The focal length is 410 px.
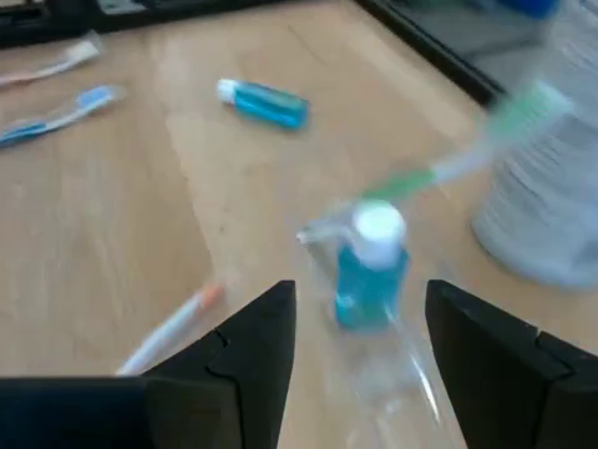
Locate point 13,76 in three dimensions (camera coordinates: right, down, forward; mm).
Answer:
(-300, -155, 440)

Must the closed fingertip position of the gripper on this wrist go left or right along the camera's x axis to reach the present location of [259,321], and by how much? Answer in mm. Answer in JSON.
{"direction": "left", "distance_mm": 24}

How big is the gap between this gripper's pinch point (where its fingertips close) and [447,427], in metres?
0.150

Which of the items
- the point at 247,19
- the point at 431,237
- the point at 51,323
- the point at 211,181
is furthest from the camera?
the point at 247,19

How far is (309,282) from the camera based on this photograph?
27.1 centimetres

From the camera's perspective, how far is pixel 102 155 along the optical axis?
0.361 m

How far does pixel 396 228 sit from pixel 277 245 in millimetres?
132

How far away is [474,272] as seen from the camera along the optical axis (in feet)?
0.898

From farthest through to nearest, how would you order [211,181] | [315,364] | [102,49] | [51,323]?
[102,49] > [211,181] > [51,323] > [315,364]

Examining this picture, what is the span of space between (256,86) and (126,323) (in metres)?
0.245

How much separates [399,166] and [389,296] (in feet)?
0.532

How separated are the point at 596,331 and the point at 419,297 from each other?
112 millimetres

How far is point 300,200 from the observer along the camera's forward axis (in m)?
0.321

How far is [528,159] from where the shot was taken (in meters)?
0.220

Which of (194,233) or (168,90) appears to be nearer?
(194,233)

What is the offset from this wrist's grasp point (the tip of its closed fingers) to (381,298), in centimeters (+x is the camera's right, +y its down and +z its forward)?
(2.8, 2.1, 10.7)

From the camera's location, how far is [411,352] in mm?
238

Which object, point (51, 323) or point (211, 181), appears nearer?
point (51, 323)

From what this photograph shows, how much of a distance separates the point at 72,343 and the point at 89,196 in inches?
5.00

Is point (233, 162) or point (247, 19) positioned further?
point (247, 19)

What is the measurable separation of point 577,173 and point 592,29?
0.069 metres

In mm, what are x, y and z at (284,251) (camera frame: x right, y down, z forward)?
(-10, 19, 289)

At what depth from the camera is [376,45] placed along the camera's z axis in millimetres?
488

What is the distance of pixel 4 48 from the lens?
485mm

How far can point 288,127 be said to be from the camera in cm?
38.2

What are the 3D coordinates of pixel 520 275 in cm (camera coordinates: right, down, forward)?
(15.1, 3.5, 26.7)

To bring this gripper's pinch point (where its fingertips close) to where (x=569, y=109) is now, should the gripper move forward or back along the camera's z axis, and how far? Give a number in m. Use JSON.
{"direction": "forward", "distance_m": 0.079}
